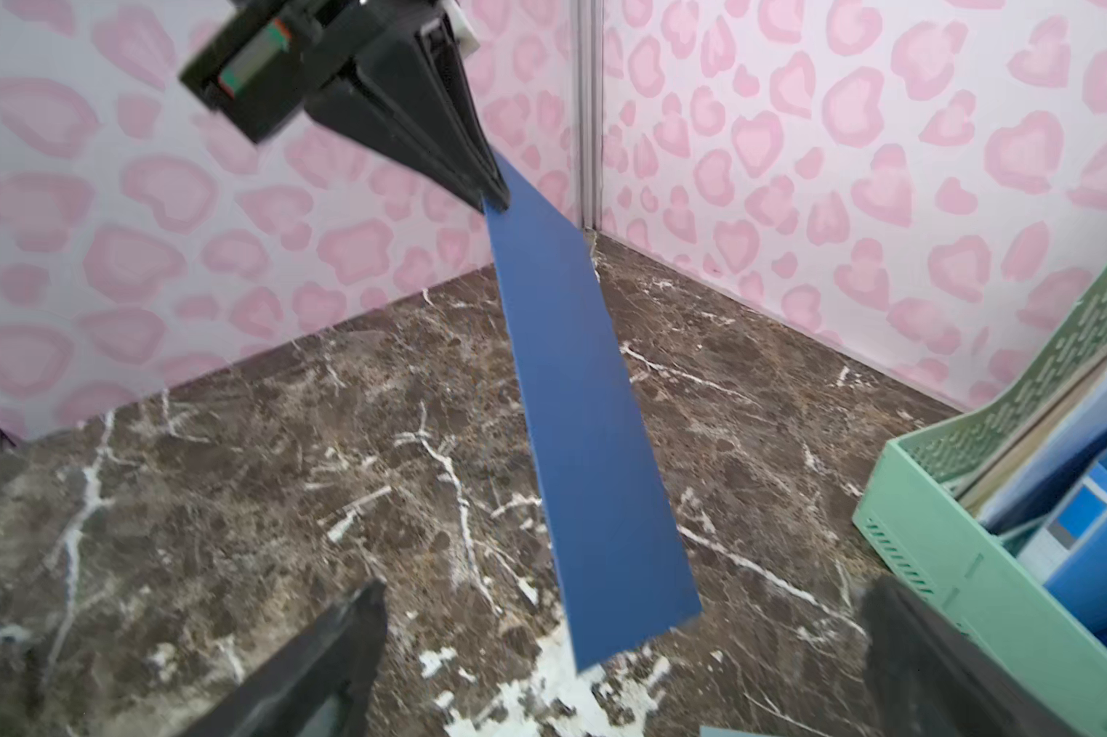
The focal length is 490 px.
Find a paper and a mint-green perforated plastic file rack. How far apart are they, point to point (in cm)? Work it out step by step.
Paper: pixel (617, 546), depth ≈ 16.8 cm
Mint-green perforated plastic file rack: pixel (946, 570), depth ≈ 32.6 cm
Difference across the image ≈ 23.3 cm
Depth difference = 32.6 - 16.8 = 15.8 cm
Straight-line distance = √(difference across the image² + depth difference²) = √(23.3² + 15.8²) = 28.2 cm
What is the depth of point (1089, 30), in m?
0.39
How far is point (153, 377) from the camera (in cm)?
53.2
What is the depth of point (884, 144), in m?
0.51
